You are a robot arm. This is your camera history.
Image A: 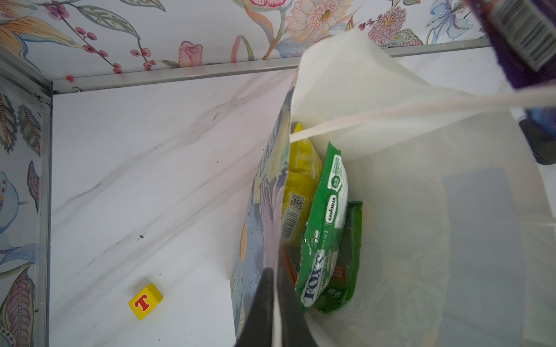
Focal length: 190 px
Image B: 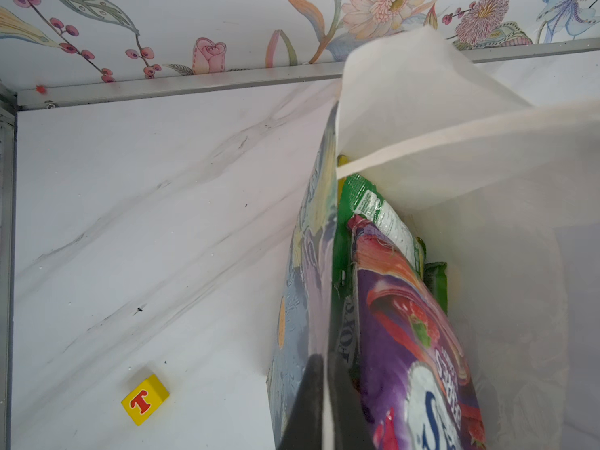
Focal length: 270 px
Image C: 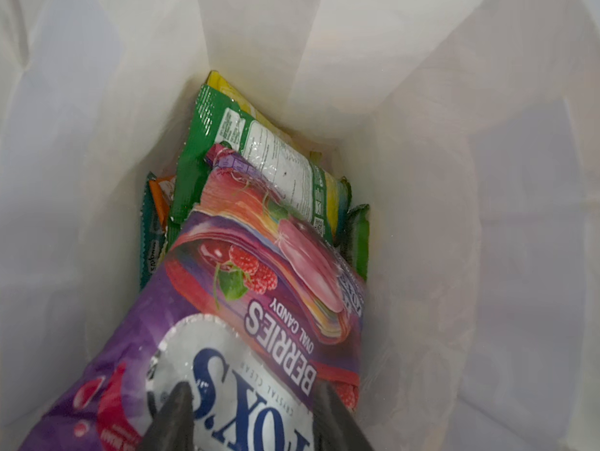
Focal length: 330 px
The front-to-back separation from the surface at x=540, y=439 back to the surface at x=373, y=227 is 13.1 centimeters.
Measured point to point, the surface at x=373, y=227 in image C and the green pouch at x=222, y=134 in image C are 12.5 centimeters apart.
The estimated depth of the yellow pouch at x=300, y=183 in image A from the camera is 18.5 centimeters.
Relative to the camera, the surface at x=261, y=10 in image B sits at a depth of 35.6 centimeters.
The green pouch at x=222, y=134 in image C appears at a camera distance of 20.0 centimeters.
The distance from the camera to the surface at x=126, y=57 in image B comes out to 38.4 centimeters.
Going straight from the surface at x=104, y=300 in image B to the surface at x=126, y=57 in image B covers 29.5 centimeters.
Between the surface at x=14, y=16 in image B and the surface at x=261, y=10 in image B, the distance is 26.5 centimeters.
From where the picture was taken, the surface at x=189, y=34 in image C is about 16.0 centimeters away.
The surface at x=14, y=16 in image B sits 31.8 centimeters from the camera.
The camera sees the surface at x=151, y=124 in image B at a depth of 38.5 centimeters.
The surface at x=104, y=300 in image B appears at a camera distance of 33.5 centimeters.
